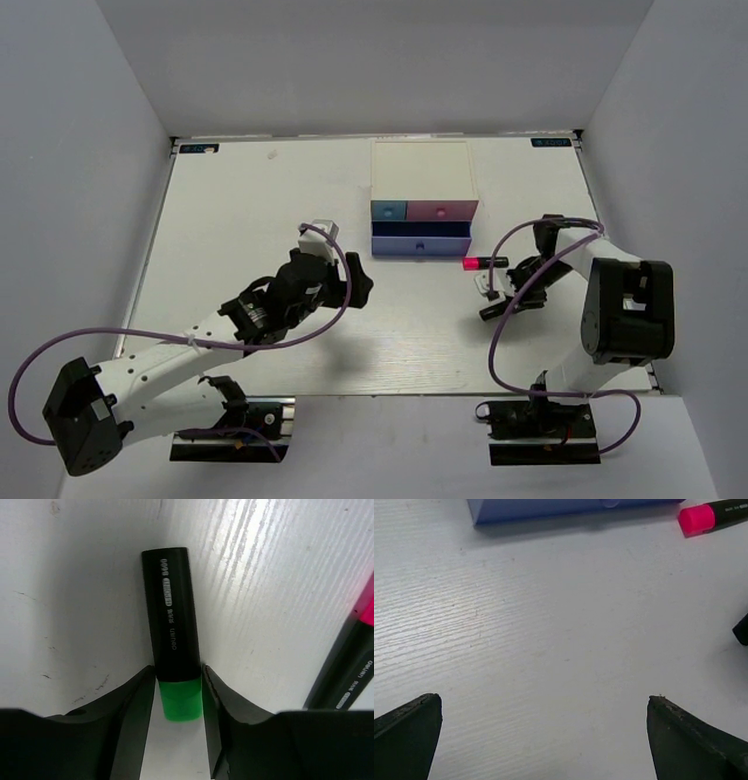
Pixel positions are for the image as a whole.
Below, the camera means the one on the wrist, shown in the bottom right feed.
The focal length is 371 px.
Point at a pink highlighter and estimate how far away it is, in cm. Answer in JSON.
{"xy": [716, 514], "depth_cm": 38.0}
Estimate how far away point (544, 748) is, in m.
0.299
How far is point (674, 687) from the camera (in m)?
0.352
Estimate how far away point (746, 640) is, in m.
0.381
